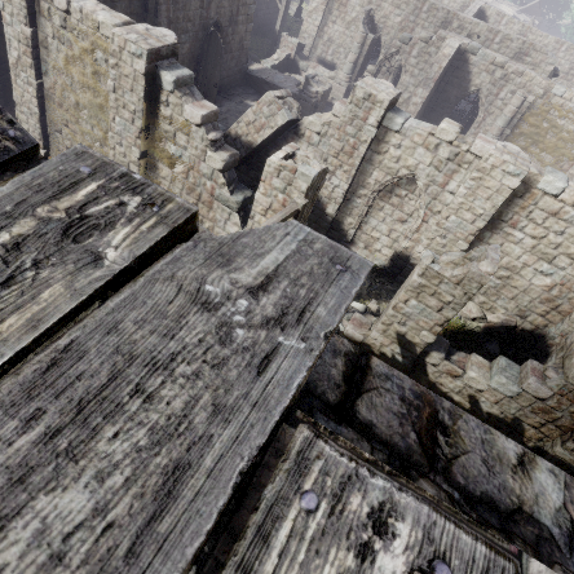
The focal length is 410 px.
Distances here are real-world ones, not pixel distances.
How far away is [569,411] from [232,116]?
19.1 m

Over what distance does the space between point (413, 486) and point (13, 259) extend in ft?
4.03

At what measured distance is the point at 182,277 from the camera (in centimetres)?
125

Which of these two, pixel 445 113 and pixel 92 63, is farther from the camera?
pixel 445 113

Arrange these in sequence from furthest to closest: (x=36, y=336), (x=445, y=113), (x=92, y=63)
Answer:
(x=445, y=113)
(x=92, y=63)
(x=36, y=336)

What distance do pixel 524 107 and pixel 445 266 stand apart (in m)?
18.3

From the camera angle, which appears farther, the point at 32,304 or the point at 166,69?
the point at 166,69

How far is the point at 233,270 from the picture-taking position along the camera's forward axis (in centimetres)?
131

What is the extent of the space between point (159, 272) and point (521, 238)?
1488cm

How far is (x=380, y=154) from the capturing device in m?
14.3

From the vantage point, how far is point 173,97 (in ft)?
35.9

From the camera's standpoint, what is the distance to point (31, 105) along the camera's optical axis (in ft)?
45.1

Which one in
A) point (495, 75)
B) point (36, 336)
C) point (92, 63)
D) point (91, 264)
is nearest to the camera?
point (36, 336)

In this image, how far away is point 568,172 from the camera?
24.0m

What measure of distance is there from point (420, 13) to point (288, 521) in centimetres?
3244

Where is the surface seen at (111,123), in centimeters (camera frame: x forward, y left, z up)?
(1219, 539, 505)

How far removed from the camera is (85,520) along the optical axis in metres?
0.82

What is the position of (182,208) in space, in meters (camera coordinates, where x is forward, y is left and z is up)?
(1.42, 0.36, 0.28)

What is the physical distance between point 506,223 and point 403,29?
20.5 metres

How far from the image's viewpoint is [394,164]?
561 inches

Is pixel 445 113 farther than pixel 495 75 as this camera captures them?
Yes

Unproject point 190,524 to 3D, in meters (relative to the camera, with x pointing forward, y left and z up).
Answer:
(0.85, 0.19, -0.46)

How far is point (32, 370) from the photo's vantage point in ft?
3.18
